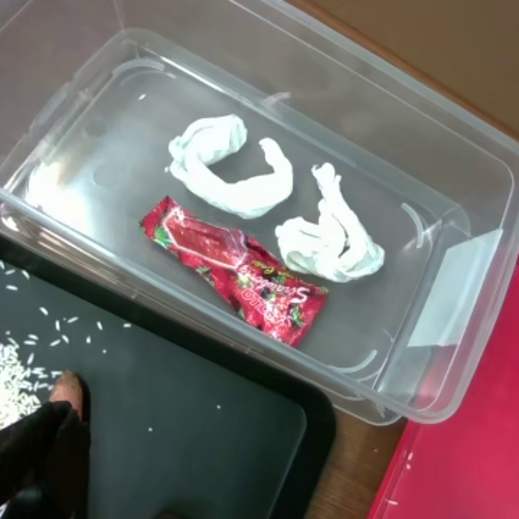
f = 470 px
What is the separation between the fingertips and the black tray at pixel (215, 427)?
Answer: ~23.3 cm.
L/R offset to the red wrapper at pixel (278, 302) from the tips?
Answer: 2.1 cm left.
How far to go forward till I'm level with the red wrapper at pixel (278, 302)?
Answer: ~20.6 cm.
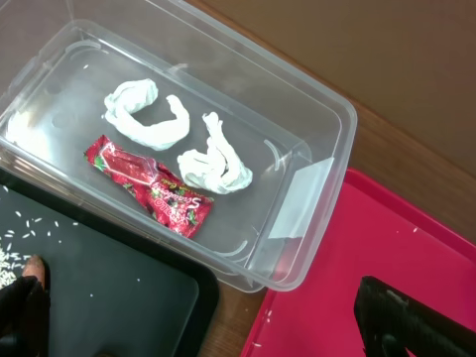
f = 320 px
What is the separation between the fingertips and the red wrapper at pixel (174, 203)?
Answer: ~22.8 cm.
L/R offset to the black tray at pixel (134, 293) from the tips?
Answer: 6.4 cm left.
How far to go forward till I'm level with the black tray at pixel (134, 293)?
Answer: ~15.6 cm.
